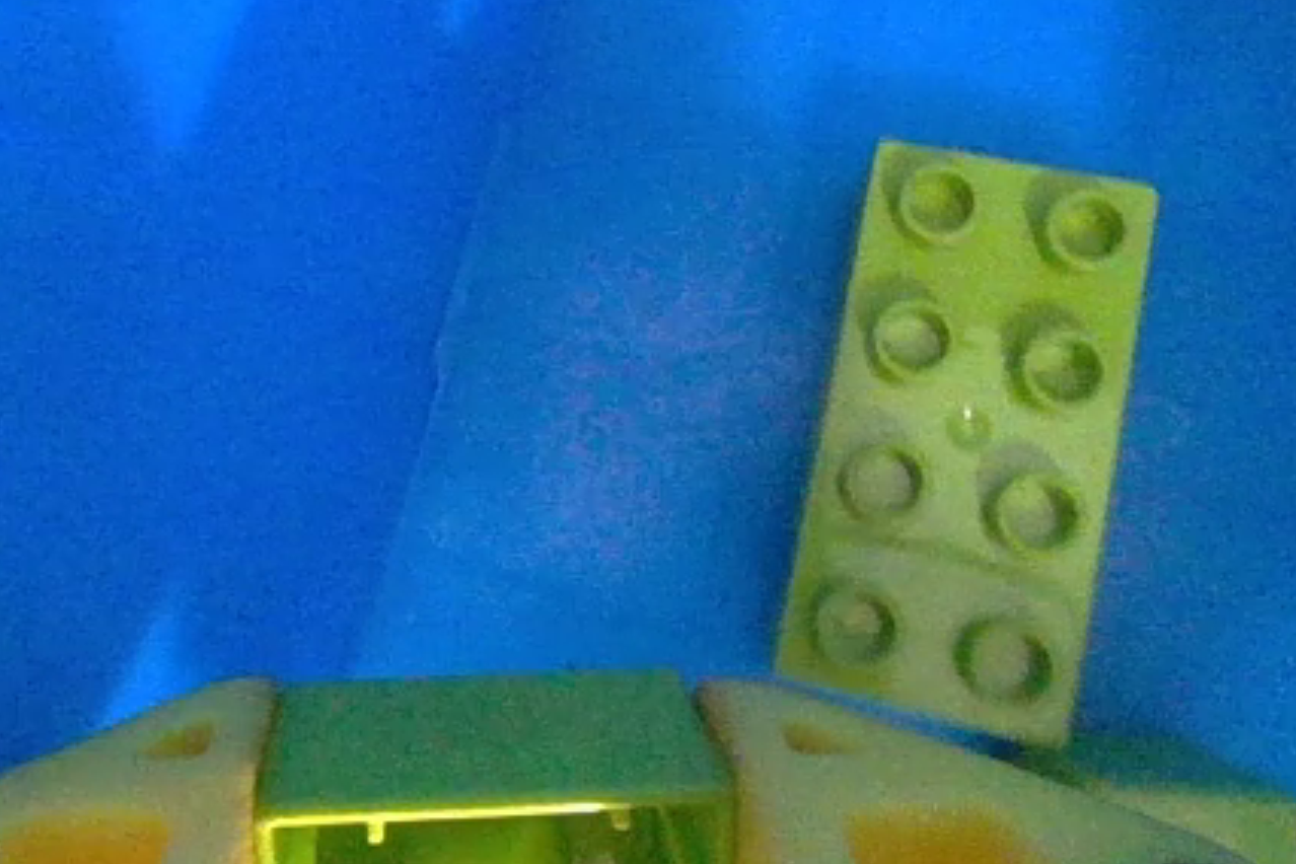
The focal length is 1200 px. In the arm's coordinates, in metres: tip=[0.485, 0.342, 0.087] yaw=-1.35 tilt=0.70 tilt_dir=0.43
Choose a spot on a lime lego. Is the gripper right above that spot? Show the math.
Lime lego: at (485, 783)
Where the gripper would land: (499, 746)
Gap right in the picture ~ 0.002 m
Gap up in the picture ~ 0.001 m
Picture right, in the arm's axes = (cos(yaw), sin(yaw)) = (cos(-1.35), sin(-1.35)) = (0.219, -0.976)
Picture up, in the arm's axes = (-sin(yaw), cos(yaw)) = (0.976, 0.219)
Move = gap right * picture right + gap up * picture up = 0.002 * (0.219, -0.976) + 0.001 * (0.976, 0.219) = (0.001, -0.002) m
Goal = tip + move = (0.485, 0.342) + (0.001, -0.002) = (0.486, 0.340) m
Length of the move = sqrt(0.001**2 + (-0.002)**2) = 0.002 m
Lined up (within 0.02 m)? 0.002 < 0.02, so yes
